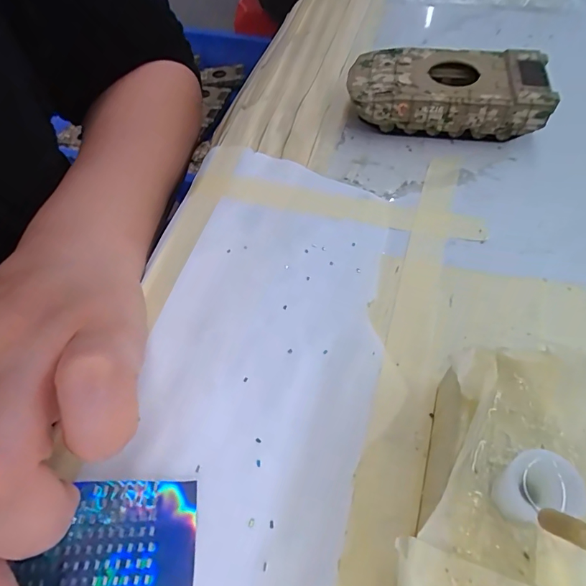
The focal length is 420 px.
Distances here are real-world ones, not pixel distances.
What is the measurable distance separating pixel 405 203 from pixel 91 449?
16.5cm

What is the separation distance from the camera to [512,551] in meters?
0.096

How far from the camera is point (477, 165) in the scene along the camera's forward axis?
212 millimetres

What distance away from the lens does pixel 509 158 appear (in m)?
0.215

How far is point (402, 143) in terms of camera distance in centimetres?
22.7

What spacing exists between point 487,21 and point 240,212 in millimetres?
258

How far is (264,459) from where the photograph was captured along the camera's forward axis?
0.457ft

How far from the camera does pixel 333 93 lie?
9.56 inches

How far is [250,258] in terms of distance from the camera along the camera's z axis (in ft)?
0.616

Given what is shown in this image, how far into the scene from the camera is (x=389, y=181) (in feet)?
0.682

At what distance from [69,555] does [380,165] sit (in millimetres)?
204

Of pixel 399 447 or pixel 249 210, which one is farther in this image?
pixel 249 210

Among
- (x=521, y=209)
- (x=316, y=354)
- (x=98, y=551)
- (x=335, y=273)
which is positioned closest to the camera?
(x=98, y=551)

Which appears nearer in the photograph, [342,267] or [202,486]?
[202,486]

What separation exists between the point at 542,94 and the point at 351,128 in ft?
0.302

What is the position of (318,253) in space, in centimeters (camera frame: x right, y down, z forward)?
(1.1, -1.7, 18.7)

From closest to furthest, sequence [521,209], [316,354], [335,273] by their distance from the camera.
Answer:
[316,354] < [335,273] < [521,209]

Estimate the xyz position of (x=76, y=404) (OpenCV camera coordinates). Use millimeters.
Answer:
(-49, 25, 96)

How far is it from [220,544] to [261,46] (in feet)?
2.474

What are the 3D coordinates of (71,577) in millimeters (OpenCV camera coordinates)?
(-64, 82, 122)

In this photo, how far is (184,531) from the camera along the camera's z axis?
0.419 feet

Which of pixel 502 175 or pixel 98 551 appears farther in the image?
pixel 502 175

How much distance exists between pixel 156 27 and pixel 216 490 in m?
0.284
